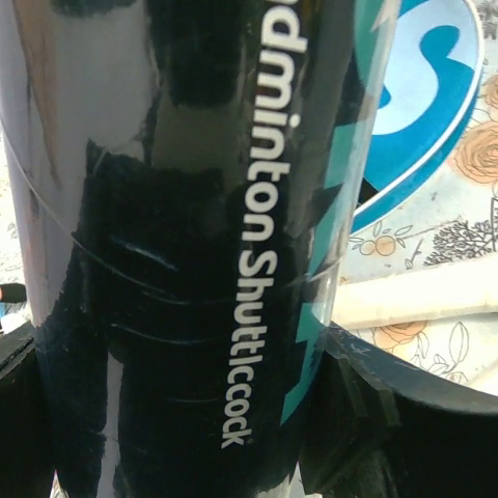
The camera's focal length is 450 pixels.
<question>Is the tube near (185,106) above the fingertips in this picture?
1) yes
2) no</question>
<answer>1)</answer>
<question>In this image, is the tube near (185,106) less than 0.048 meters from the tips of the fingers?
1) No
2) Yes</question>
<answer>1)</answer>
